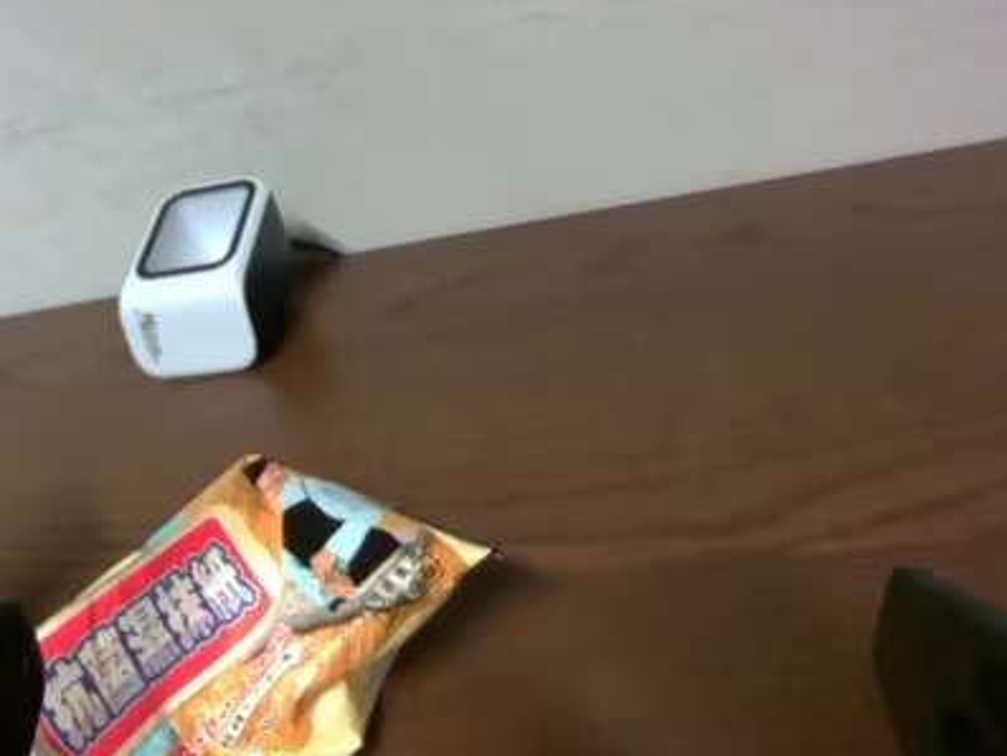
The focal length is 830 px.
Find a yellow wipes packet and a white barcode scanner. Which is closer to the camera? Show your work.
Yellow wipes packet: at (219, 653), depth ≈ 26.3 cm
White barcode scanner: at (206, 282), depth ≈ 49.6 cm
Compare the depths: 26.3 < 49.6
Closer: yellow wipes packet
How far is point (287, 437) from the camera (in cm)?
43.6
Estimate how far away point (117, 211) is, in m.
0.64
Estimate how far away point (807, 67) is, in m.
0.53
